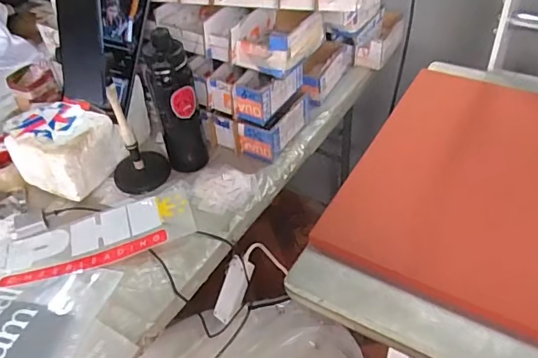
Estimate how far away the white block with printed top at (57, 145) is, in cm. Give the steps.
Edge pixels: (7, 150), (125, 150)
True span ≈ 23.1 cm
Span in pixels = 125 - 7 = 118 px
Focal length ≈ 480 px
Distance = focal length × true span / span in pixels = 480 × 23.1 / 118 = 94.0 cm
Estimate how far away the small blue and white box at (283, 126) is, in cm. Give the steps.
Edge pixels: (239, 143), (310, 112)
True span ≈ 16.2 cm
Span in pixels = √((310 - 239)² + (143 - 112)²) = 77 px
Distance = focal length × true span / span in pixels = 480 × 16.2 / 77 = 101.0 cm
